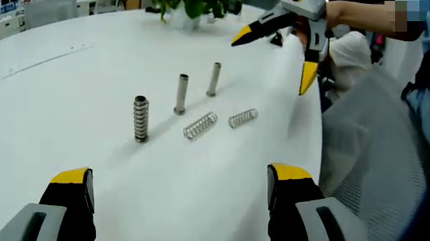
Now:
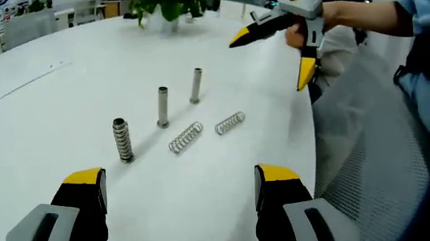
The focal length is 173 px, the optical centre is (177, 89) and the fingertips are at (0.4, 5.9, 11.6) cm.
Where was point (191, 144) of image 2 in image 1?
[204, 133]
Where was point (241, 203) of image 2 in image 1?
[249, 197]
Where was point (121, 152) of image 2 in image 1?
[137, 131]
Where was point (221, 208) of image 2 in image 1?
[229, 199]
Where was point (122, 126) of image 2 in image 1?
[143, 103]
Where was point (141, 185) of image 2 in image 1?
[153, 166]
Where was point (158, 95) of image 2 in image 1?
[179, 81]
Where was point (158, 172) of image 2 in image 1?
[171, 156]
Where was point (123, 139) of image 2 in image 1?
[141, 117]
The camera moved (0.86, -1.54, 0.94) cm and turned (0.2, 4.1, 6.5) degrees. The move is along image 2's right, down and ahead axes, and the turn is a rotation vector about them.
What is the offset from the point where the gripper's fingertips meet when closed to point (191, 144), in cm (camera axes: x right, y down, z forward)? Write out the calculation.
Same point in image 1: (204, 133)
Lens distortion: too large to triangulate
Estimated depth ≈ 21.3 cm
Right of the camera ≈ 1.7 cm
Down from the camera ≈ 7.1 cm
From the fingertips = (right, down, depth) − fingertips = (1.7, 7.1, 21.3) − (0.4, 5.9, 11.6) = (1.3, 1.2, 9.7) cm
If I closed now, would that point be between the fingertips? no
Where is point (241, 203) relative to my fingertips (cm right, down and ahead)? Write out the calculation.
Same point in image 1: (249, 197)
Lens distortion: too large to triangulate
Estimated depth ≈ 14.1 cm
Right of the camera ≈ 6.5 cm
Down from the camera ≈ 11.8 cm
From the fingertips = (right, down, depth) − fingertips = (6.5, 11.8, 14.1) − (0.4, 5.9, 11.6) = (6.1, 5.9, 2.5) cm
If I closed now, would that point be between the fingertips? no
